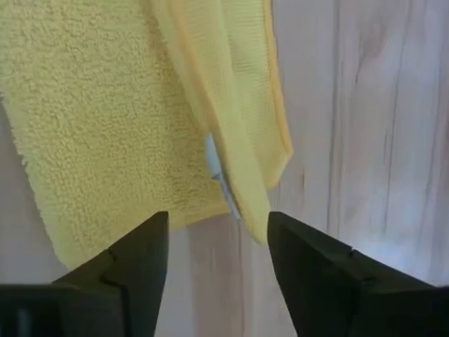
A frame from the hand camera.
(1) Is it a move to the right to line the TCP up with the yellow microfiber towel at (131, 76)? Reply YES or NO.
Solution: NO
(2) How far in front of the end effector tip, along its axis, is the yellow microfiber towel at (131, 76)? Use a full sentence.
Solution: Along the gripper's pointing direction, the yellow microfiber towel at (131, 76) lies ahead of the fingertips by 0.05 m.
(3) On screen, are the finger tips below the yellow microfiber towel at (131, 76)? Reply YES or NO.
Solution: YES.
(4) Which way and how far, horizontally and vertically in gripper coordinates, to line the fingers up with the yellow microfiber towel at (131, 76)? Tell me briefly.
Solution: It's 0.04 m to the left and 0.05 m up.
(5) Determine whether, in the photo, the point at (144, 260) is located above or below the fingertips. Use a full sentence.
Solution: The point at (144, 260) appears below the fingertips in the photo.
